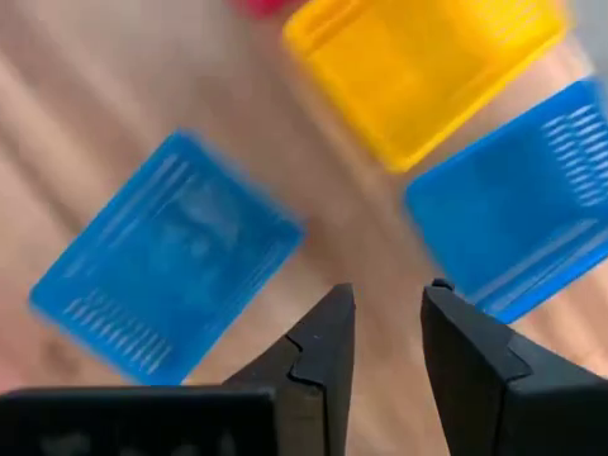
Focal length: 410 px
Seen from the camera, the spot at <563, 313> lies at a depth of 0.363 metres.
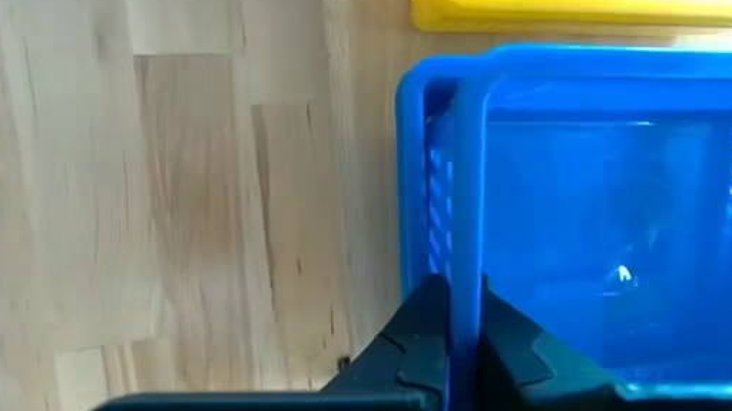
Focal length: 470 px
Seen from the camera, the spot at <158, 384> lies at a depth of 0.208 metres.
